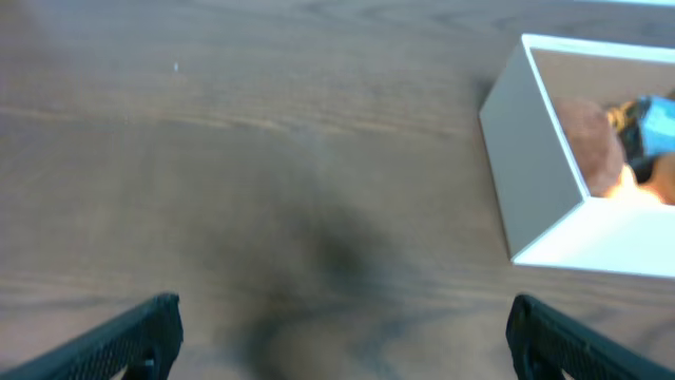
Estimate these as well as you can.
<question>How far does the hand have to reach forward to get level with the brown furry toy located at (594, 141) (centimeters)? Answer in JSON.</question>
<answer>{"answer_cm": 19.3}</answer>
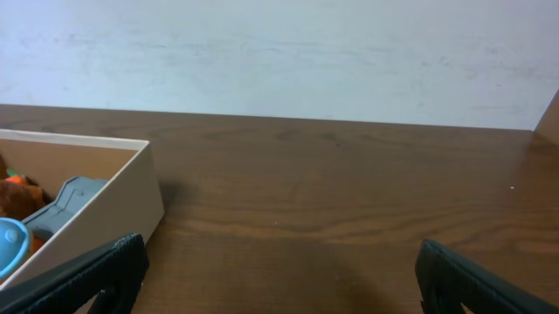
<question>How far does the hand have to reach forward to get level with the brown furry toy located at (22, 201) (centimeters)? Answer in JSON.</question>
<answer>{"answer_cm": 16.0}</answer>
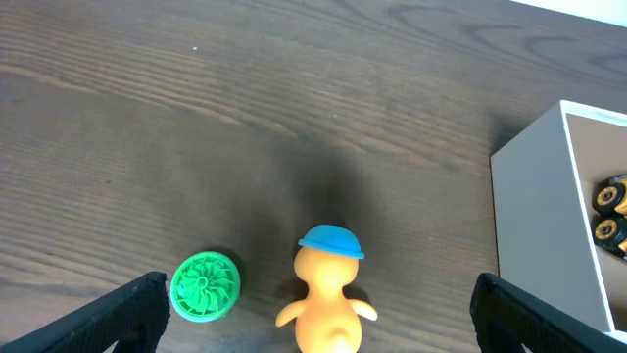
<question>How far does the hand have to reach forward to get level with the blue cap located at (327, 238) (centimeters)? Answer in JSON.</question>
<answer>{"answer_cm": 13.2}</answer>
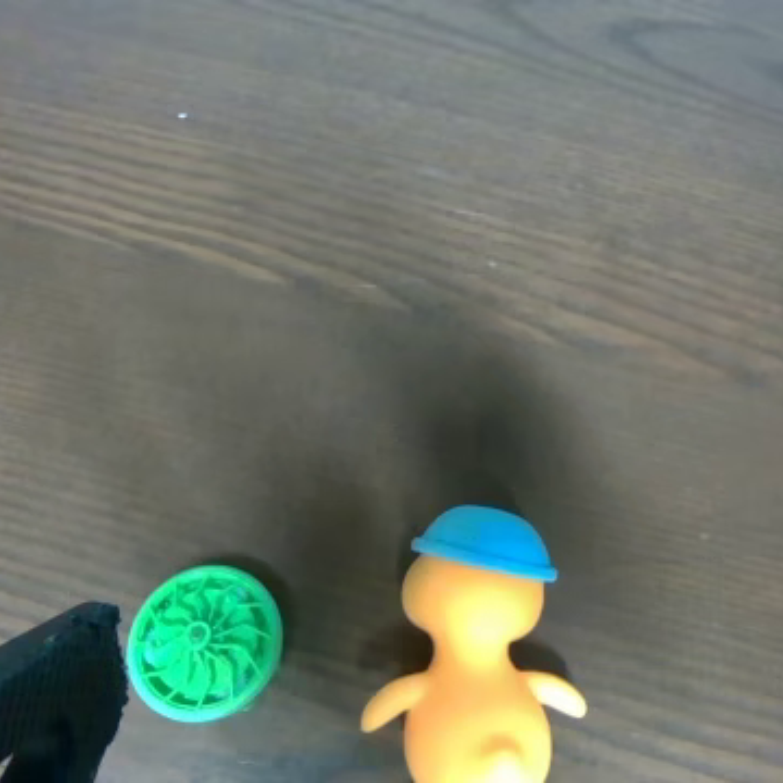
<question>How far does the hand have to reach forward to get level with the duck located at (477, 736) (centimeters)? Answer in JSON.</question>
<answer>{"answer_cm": 7.9}</answer>
